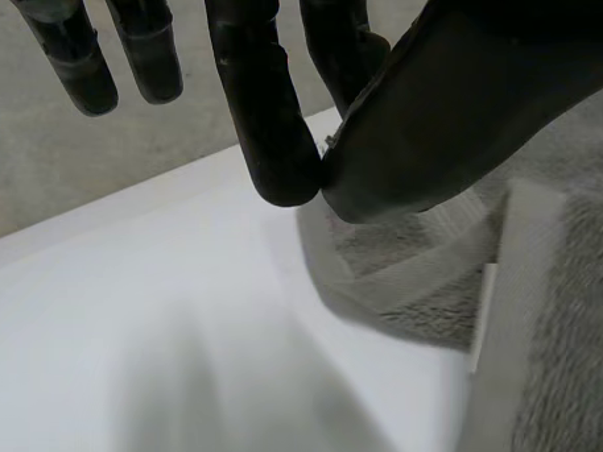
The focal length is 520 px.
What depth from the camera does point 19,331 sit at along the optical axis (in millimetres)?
404

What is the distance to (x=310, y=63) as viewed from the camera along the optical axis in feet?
2.233

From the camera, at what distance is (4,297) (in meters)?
0.465

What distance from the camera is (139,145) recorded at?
644mm

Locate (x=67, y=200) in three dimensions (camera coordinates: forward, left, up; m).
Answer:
(0.634, 0.283, 0.030)

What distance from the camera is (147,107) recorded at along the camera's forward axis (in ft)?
2.076

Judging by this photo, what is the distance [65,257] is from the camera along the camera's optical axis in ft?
1.656

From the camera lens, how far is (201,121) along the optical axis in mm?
658

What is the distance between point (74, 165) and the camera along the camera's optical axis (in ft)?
2.055

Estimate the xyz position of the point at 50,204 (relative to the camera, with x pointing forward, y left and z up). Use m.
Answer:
(0.630, 0.302, 0.025)

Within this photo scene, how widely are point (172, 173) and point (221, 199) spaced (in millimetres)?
148

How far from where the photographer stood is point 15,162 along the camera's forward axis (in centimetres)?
60.5

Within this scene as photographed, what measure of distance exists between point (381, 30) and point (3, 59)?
45.6cm

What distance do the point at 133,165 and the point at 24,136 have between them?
122mm

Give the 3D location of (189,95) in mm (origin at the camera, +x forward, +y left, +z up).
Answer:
(644, 137, 160)
